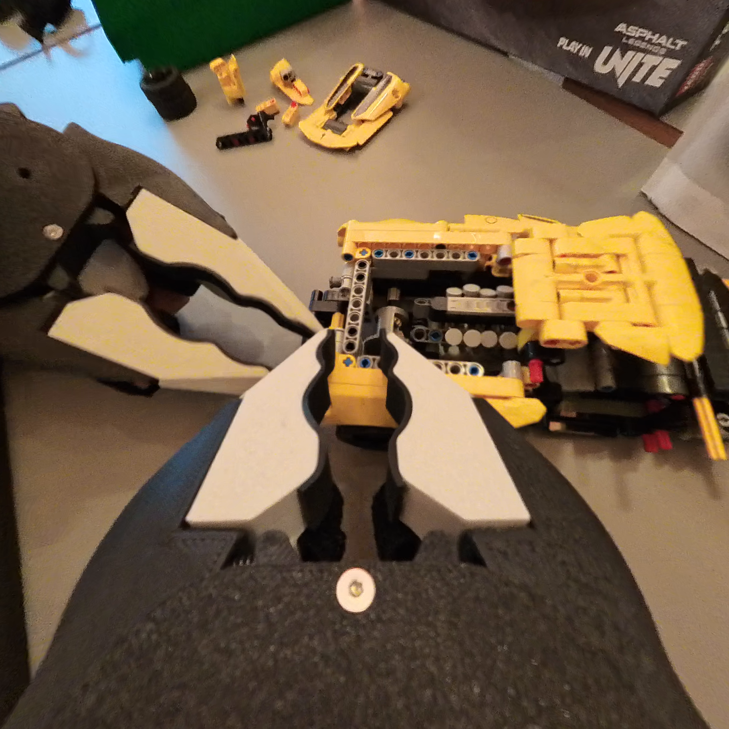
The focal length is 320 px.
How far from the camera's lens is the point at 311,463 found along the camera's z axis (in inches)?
2.92

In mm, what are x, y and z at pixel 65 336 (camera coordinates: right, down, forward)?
(-113, -10, 121)

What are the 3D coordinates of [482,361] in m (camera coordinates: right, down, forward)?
(0.056, -0.001, 0.153)

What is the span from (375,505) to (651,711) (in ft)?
0.44

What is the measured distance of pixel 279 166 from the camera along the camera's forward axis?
0.29m

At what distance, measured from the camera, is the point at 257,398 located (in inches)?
3.69

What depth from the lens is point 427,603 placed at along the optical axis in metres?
0.05

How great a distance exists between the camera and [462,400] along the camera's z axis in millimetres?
94

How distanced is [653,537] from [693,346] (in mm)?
94

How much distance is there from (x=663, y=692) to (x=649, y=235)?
0.496ft

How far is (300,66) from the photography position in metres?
0.36

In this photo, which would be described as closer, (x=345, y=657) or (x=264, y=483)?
(x=345, y=657)

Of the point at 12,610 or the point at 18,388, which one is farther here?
the point at 18,388

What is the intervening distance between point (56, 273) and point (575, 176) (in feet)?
1.03

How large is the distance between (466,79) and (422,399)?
0.36 m

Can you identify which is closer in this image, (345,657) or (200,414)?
(345,657)

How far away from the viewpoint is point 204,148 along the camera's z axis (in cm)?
31.8

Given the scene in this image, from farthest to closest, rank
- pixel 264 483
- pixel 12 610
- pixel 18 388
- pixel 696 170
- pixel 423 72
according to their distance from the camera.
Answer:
pixel 423 72, pixel 18 388, pixel 696 170, pixel 12 610, pixel 264 483

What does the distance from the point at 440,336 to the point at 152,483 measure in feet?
0.42

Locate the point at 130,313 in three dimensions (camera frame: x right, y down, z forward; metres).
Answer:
(-0.094, -0.020, 0.129)

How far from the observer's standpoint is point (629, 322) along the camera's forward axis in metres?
0.12

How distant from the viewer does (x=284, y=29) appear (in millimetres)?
398

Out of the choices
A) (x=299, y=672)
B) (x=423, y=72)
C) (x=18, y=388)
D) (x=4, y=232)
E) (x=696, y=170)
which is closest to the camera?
(x=299, y=672)
